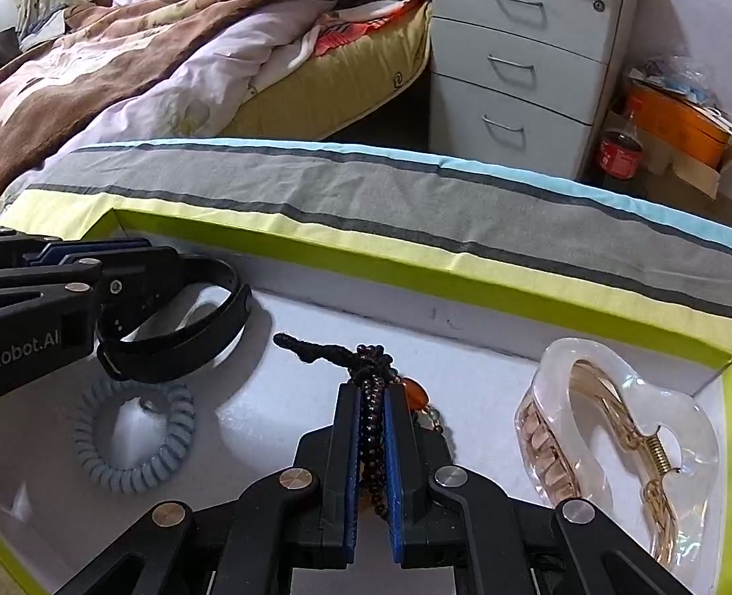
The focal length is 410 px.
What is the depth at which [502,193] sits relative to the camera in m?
0.204

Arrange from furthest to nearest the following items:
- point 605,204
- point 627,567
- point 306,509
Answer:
point 605,204 > point 306,509 > point 627,567

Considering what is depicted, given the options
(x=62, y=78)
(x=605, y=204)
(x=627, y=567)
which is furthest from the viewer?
(x=62, y=78)

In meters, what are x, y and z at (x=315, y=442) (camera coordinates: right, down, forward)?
(-0.012, 0.034, 0.091)

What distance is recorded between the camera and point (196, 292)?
0.171 m

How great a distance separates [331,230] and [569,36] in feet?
2.326

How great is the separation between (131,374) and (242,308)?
0.050 m

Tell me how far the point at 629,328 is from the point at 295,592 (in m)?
0.137

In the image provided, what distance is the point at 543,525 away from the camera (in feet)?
0.212

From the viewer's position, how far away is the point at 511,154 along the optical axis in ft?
2.823

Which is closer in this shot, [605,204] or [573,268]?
[573,268]

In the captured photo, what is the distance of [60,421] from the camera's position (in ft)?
0.439

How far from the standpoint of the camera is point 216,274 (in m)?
0.165

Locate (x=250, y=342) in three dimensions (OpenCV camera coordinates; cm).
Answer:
(-4.5, 1.7, 15.6)

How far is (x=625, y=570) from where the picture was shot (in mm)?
46

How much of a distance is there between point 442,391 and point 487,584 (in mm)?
93

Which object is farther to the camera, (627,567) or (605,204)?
(605,204)

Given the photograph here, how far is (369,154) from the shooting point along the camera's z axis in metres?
0.226

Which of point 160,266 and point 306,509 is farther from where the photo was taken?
point 160,266

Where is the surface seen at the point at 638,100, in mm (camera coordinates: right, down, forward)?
(631, -454, 715)

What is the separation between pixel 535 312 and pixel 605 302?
0.058m

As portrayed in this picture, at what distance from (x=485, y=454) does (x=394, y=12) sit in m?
0.906

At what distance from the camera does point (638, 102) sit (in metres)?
0.713
